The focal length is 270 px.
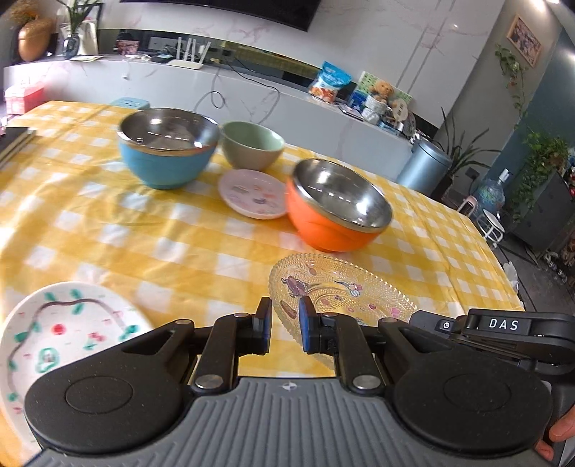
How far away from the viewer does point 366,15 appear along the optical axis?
3.858 feet

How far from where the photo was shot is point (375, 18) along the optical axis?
1187 mm

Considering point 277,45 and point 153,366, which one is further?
point 277,45

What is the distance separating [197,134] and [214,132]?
0.03 m

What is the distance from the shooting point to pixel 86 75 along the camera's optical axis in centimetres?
106.9

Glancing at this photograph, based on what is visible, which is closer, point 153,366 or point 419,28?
point 153,366

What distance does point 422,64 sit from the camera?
4.533 feet

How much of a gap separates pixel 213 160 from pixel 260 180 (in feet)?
0.28

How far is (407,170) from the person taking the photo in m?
1.57

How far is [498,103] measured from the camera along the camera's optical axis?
1496 millimetres

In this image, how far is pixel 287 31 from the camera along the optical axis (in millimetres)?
1269

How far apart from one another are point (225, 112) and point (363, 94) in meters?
0.90

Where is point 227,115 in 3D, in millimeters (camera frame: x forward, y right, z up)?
(1398, -346, 720)

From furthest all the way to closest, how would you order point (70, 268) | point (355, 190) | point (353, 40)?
point (353, 40), point (355, 190), point (70, 268)

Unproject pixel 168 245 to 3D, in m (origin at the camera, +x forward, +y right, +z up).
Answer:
(0.250, -0.119, -0.005)

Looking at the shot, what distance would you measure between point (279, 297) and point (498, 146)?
264.7cm

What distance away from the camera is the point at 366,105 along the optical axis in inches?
60.53

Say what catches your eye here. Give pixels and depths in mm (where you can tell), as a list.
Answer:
- yellow checked tablecloth (172, 248): 249 mm
- white painted plate (68, 334): 139 mm
- clear glass plate (337, 286)
- green bowl (251, 143)
- blue bowl (167, 151): 240 mm
- small pink plate (254, 194): 355 mm
